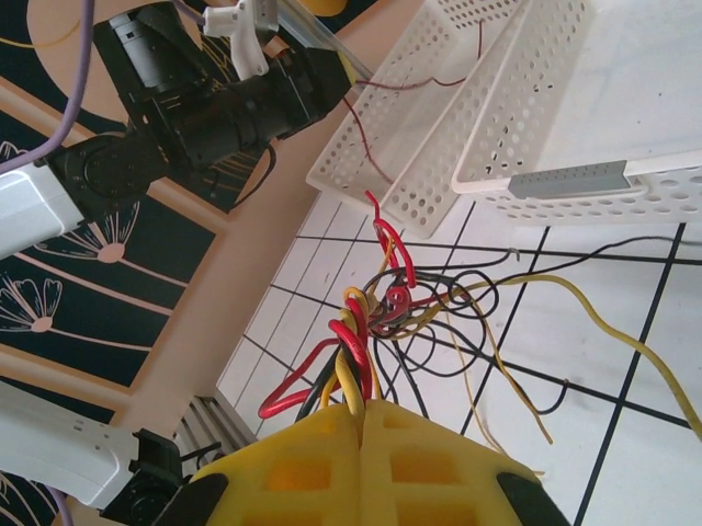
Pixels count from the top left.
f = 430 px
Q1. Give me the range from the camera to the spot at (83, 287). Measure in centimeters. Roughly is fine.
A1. around 70 cm

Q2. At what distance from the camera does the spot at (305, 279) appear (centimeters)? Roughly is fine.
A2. around 68 cm

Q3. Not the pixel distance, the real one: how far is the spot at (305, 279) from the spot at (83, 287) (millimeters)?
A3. around 362 mm

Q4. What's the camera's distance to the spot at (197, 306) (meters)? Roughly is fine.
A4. around 0.79 m

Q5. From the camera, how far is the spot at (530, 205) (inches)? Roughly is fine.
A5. around 14 in

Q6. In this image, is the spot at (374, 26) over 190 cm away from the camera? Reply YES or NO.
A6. NO

